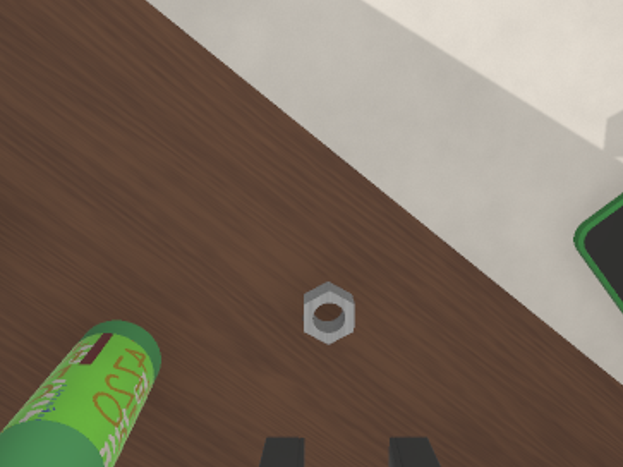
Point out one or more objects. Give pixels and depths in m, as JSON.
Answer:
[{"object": "bottle", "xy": [55, 450], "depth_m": 0.181}, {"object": "nut", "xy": [328, 327], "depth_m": 0.271}]

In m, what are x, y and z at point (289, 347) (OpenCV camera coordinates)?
(-0.012, 0.062, 0.281)

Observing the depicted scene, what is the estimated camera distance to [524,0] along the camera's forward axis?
0.237 m

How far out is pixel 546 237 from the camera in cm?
26.9

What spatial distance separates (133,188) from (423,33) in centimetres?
15.8

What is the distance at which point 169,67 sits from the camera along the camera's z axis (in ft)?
0.789

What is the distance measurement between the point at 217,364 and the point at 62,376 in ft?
0.272

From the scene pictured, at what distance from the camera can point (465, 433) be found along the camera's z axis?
0.299 metres

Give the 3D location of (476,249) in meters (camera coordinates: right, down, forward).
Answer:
(0.086, 0.008, 0.269)

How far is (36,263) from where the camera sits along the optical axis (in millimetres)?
264

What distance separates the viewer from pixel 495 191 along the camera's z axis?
10.28 inches

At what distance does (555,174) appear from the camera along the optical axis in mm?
260

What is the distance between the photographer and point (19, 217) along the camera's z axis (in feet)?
0.845
